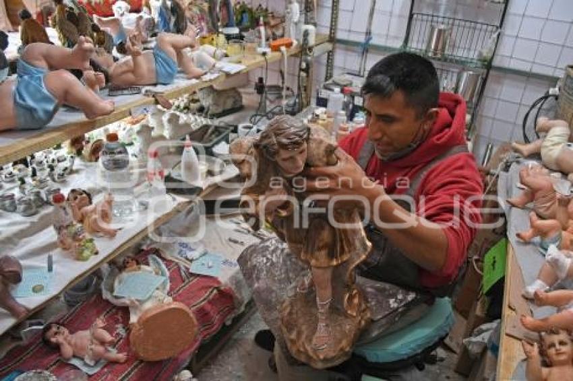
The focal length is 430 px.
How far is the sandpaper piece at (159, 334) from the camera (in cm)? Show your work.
Endpoints: (129, 331), (198, 331)
Real size ≈ 24.6 cm
Size in the image = 198 - 129 = 69 px
Distance from the camera = focal length × real size / size in the image = 430 × 24.6 / 69 = 153.3 cm
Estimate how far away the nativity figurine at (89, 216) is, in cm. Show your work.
Endpoints: (66, 200), (113, 200)
Real size ≈ 17.9 cm
Size in the image = 113 - 66 = 47 px
Distance from the camera = focal length × real size / size in the image = 430 × 17.9 / 47 = 163.8 cm
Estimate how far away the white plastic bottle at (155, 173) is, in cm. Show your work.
Endpoints: (153, 150), (157, 195)
Real size ≈ 20.2 cm
Size in the image = √((157 - 153)² + (195 - 150)²) = 45 px
Distance from the camera = focal length × real size / size in the image = 430 × 20.2 / 45 = 193.0 cm
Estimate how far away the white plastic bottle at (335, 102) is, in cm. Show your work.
Endpoints: (338, 87), (333, 115)
Real size ≈ 17.6 cm
Size in the image = √((338 - 333)² + (115 - 87)²) = 28 px
Distance from the camera = focal length × real size / size in the image = 430 × 17.6 / 28 = 270.3 cm
